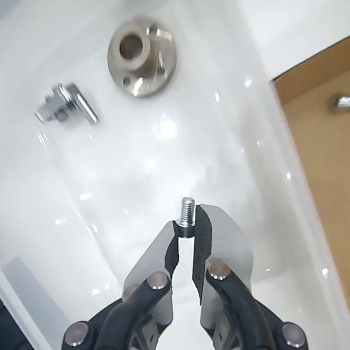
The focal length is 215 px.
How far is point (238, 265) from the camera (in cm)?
9.1
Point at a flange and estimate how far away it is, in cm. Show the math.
Position in the image: (143, 62)
Endpoints: (107, 65), (175, 48)
Size in pixels = √((175 − 107)² + (65 − 48)²) = 70 px
True size ≈ 5.6 cm
Depth = focal length × true size ÷ size in pixels = 215 × 5.6 ÷ 70 = 17.2 cm
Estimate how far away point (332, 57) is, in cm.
11.4
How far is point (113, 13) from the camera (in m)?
0.17
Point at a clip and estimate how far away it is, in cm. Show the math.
Position in the image: (64, 107)
Endpoints: (66, 118), (67, 84)
Size in pixels = √((67 − 66)² + (118 − 84)²) = 34 px
True size ≈ 3.1 cm
Depth = focal length × true size ÷ size in pixels = 215 × 3.1 ÷ 34 = 19.6 cm
